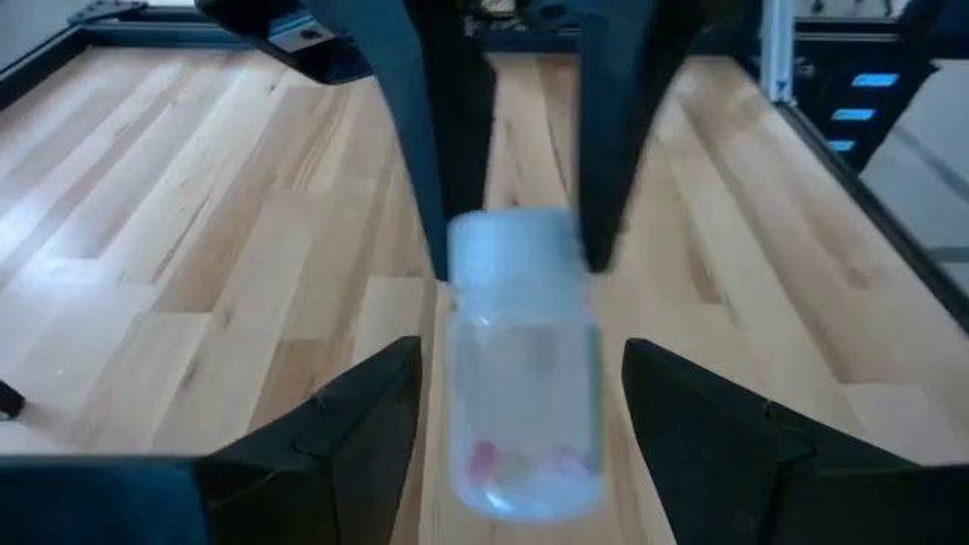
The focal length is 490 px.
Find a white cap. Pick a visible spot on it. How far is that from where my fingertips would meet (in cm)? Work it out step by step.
Where the fingertips would meet: pixel (533, 362), depth ≈ 11.0 cm
White cap: pixel (512, 244), depth ≈ 10.2 cm
Ahead = object depth - fingertip depth = 10.2 - 11.0 = -0.8 cm
Right of the fingertips ≈ -0.5 cm
Down from the fingertips ≈ -2.6 cm
Straight-line distance = sqrt(ahead^2 + right^2 + down^2) = sqrt((-0.8)^2 + (-0.5)^2 + (-2.6)^2) = 2.8 cm
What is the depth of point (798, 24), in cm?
56.4
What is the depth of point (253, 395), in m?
0.25
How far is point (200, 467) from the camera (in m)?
0.04
